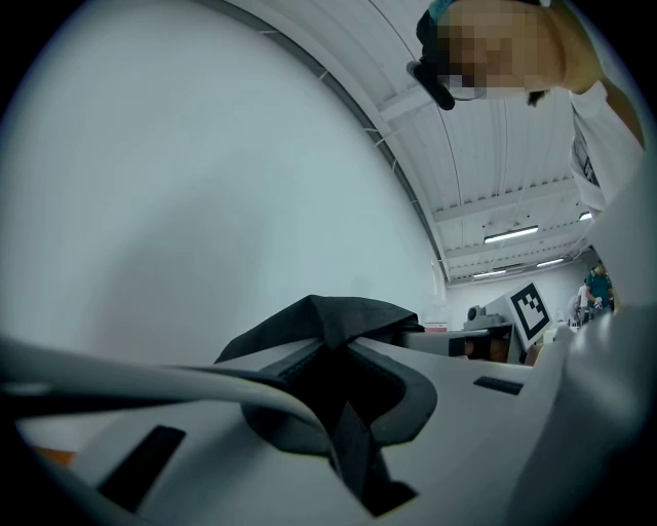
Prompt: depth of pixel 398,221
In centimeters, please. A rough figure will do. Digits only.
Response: 120

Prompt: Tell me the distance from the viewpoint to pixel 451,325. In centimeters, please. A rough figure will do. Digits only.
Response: 105

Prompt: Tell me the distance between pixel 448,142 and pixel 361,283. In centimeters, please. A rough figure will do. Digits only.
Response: 188

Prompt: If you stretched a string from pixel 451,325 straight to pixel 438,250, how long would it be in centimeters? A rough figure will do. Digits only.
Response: 267

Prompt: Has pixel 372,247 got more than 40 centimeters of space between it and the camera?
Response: yes

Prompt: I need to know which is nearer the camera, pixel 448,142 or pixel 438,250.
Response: pixel 448,142

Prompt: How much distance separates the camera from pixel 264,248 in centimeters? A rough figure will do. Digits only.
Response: 32

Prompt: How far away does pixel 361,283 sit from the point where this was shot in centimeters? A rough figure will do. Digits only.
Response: 58

